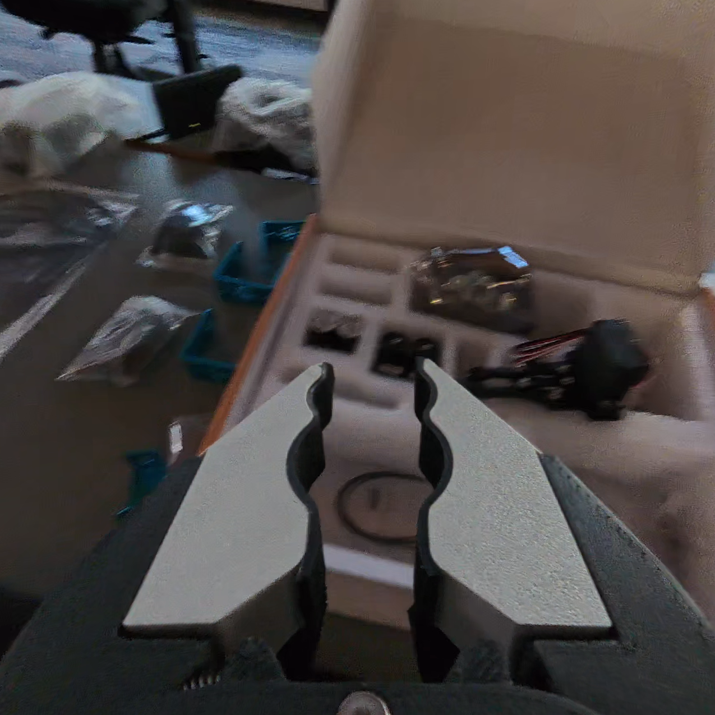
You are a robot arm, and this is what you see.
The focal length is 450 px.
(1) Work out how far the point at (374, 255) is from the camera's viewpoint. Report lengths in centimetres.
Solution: 38 centimetres or so.
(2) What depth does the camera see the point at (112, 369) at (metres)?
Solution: Its depth is about 0.37 metres.
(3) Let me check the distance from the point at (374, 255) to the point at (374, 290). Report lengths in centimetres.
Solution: Best guess: 4 centimetres.
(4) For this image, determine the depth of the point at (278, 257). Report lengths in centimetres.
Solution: It's 49 centimetres away.
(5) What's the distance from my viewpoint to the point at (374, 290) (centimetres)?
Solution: 36 centimetres or so.
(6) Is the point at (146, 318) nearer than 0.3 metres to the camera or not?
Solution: no
